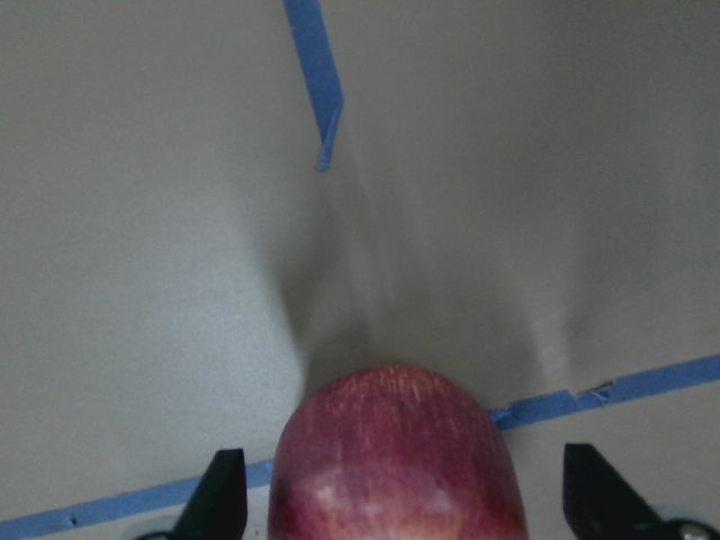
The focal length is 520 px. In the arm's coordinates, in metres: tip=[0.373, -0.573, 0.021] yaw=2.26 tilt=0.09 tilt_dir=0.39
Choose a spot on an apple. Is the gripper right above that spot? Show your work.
Apple: at (396, 461)
Where the gripper would land: (398, 422)
Gap right in the image: about -0.002 m
Gap up in the image: about 0.018 m, ignoring height (the point only appears below the landing spot because of the viewpoint)
Image right, in the arm's axes = (cos(yaw), sin(yaw)) = (cos(2.26), sin(2.26)) = (-0.636, 0.772)
Image up, in the arm's axes = (-sin(yaw), cos(yaw)) = (-0.772, -0.636)
Move = gap right * image right + gap up * image up = -0.002 * (-0.636, 0.772) + 0.018 * (-0.772, -0.636) = (-0.013, -0.013) m
Goal = tip + move = (0.373, -0.573) + (-0.013, -0.013) = (0.360, -0.586) m
Distance to move = sqrt((-0.013)^2 + (-0.013)^2) = 0.018 m
Lined up (within 0.02 m)? 0.018 < 0.02, so yes
